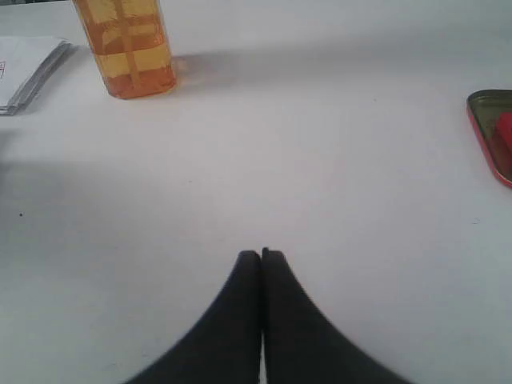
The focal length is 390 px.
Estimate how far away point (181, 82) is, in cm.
44.9
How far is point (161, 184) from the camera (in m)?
0.329
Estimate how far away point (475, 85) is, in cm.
40.9
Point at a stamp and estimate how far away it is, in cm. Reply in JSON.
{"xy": [504, 133], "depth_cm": 34.0}
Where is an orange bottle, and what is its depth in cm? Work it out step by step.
Position in the image: (128, 47)
Edge pixels: (93, 53), (166, 34)
Span in pixels = √((166 − 93)² + (53 − 34)²) = 75 px
True span ≈ 7.3 cm
Depth = focal length × true span ÷ span in pixels = 390 × 7.3 ÷ 75 = 38.0 cm
